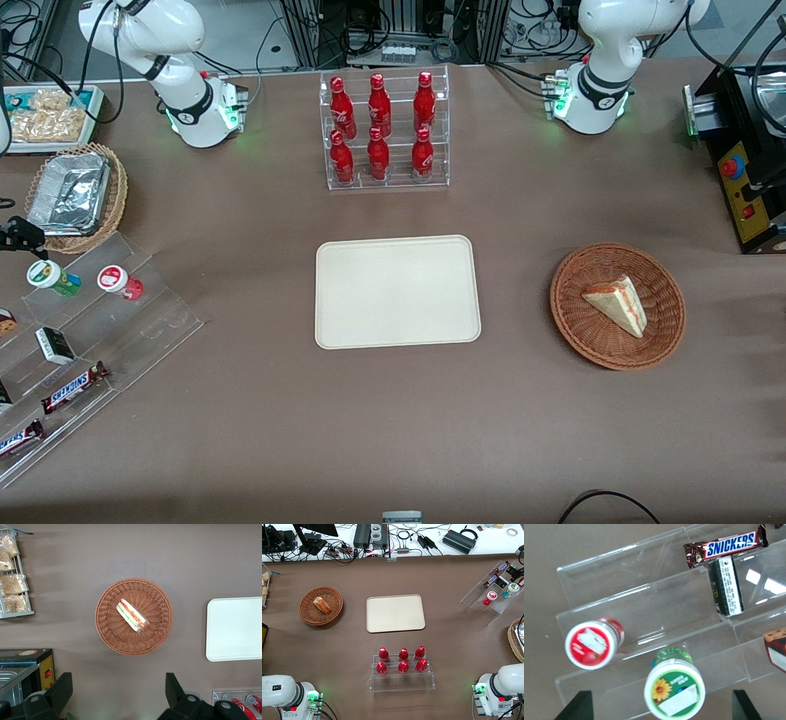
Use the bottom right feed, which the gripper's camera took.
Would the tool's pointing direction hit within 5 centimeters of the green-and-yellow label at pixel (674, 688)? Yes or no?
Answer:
yes
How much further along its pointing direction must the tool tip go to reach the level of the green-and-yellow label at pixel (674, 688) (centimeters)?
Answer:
Around 5.5 centimeters to go.
